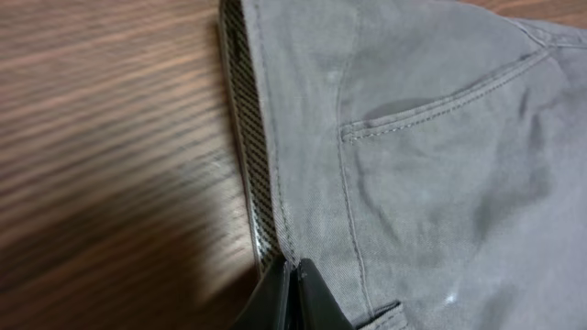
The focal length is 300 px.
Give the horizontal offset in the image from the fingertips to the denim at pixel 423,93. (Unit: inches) 2.3 inches right
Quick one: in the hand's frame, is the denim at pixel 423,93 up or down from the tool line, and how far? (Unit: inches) 1.7 inches up
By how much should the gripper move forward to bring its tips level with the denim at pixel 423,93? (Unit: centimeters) about 6.5 centimeters
